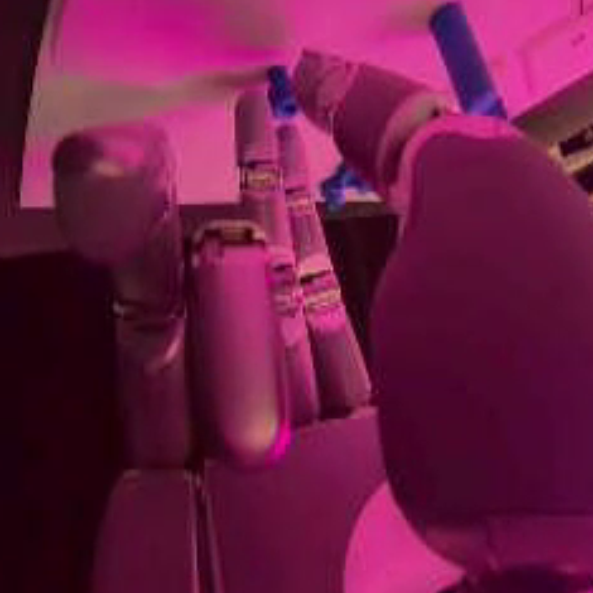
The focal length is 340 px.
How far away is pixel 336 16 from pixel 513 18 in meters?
0.110

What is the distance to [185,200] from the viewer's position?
8.49 inches

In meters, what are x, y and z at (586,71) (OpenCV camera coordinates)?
(0.289, -0.175, 0.224)

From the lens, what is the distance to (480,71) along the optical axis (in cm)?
10.0

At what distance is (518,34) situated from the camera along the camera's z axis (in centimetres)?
14.5

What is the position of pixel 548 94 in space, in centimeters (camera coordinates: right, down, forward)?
(25.4, -16.0, 25.3)

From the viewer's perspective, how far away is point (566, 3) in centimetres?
12.2

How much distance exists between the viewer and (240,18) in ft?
0.329

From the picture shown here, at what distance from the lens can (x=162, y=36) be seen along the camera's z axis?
96 millimetres

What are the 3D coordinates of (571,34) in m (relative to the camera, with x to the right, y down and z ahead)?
(0.182, -0.139, 0.147)

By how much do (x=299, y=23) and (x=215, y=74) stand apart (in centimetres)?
3.7

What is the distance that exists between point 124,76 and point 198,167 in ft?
0.265

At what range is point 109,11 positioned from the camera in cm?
7.9

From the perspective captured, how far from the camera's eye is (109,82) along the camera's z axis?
0.104 meters

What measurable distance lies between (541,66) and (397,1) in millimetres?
177

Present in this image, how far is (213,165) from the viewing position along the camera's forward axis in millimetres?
190
